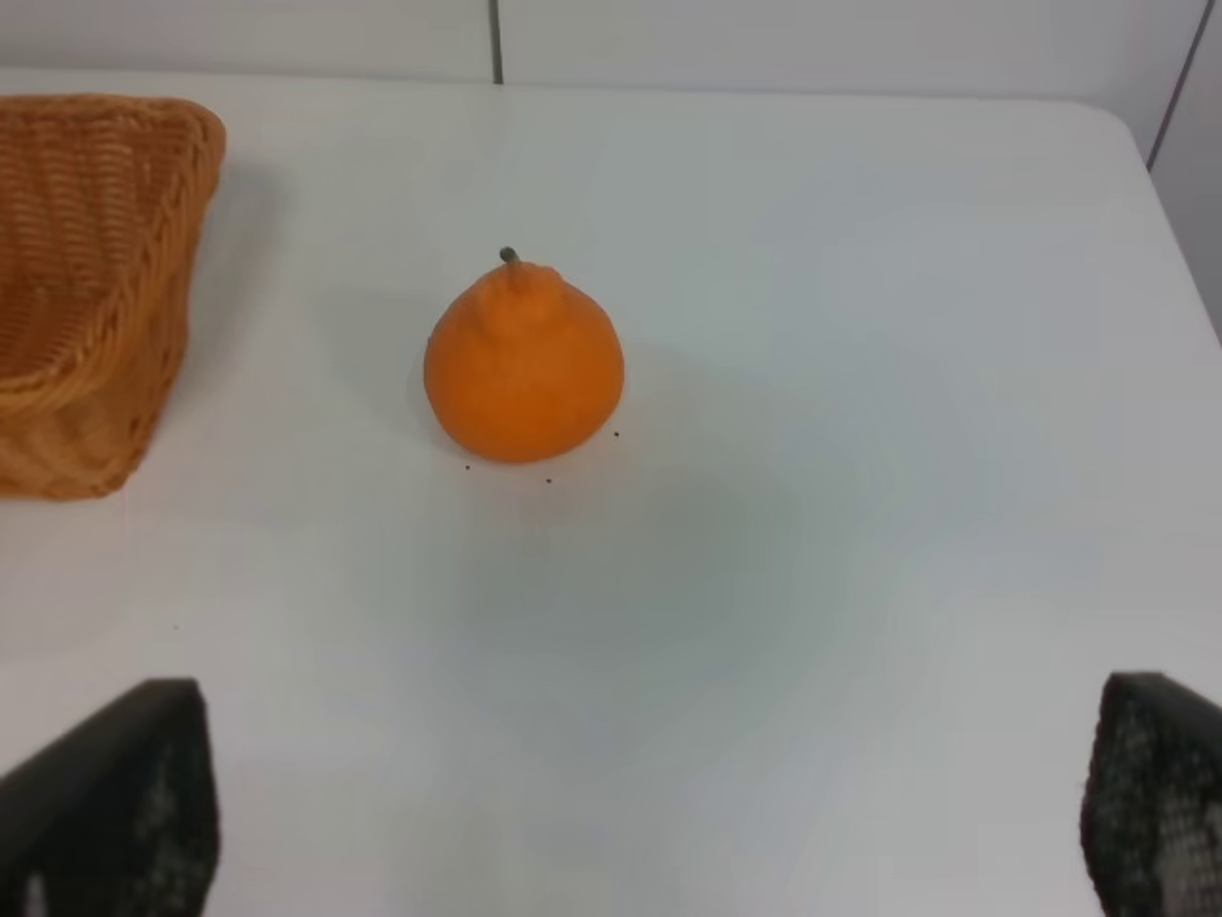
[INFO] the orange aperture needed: 3 in
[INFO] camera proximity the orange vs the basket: the orange
